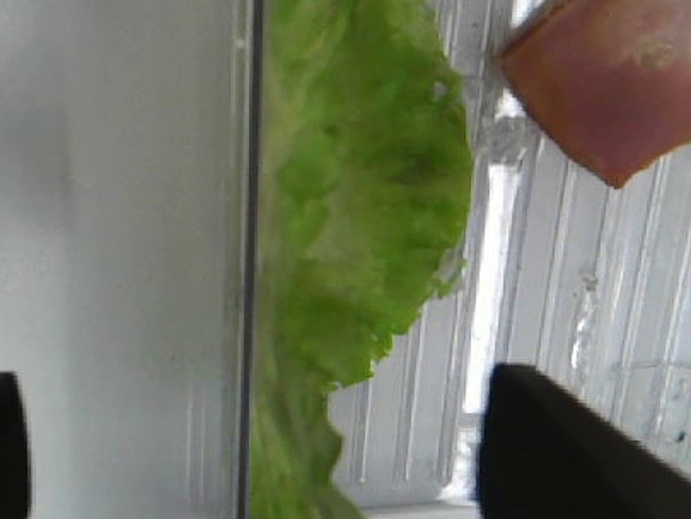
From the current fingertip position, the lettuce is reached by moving 24 millimetres right, 22 millimetres up and 62 millimetres forward.
